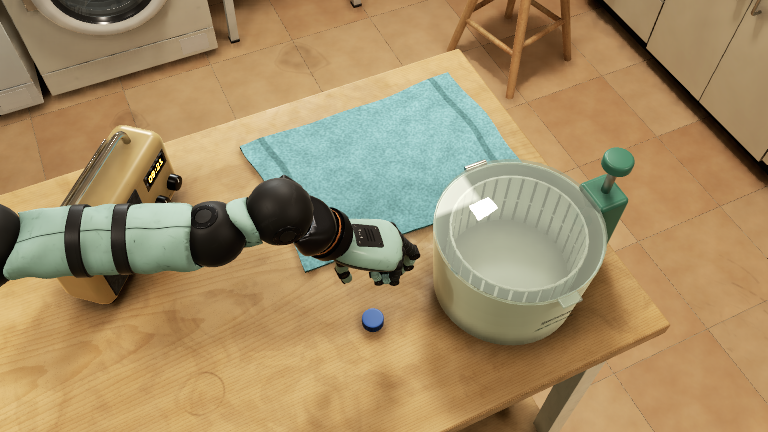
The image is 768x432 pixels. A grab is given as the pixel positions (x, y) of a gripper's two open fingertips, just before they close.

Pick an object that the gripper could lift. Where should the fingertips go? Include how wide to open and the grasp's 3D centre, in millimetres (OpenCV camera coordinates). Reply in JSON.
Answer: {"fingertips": [[355, 321], [390, 321]], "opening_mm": 53, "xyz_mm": [-17, 165, 1097]}

